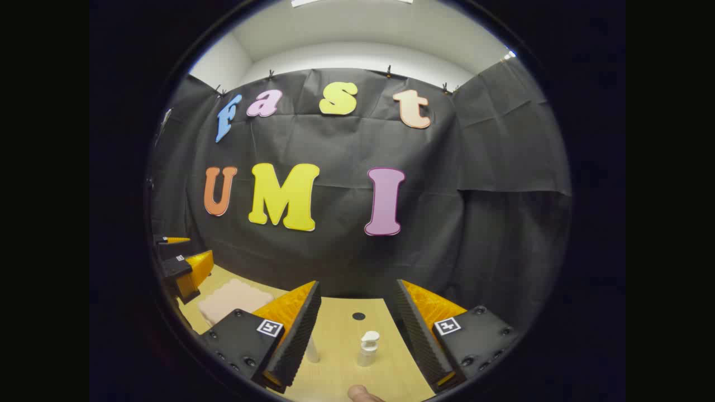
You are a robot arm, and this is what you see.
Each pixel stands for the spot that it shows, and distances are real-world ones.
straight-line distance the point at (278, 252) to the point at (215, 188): 53.7 centimeters
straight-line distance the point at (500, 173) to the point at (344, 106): 81.3 centimeters
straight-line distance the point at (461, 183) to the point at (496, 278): 56.9 centimeters
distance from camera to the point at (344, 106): 75.0 centimeters
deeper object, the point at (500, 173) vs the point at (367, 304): the point at (367, 304)
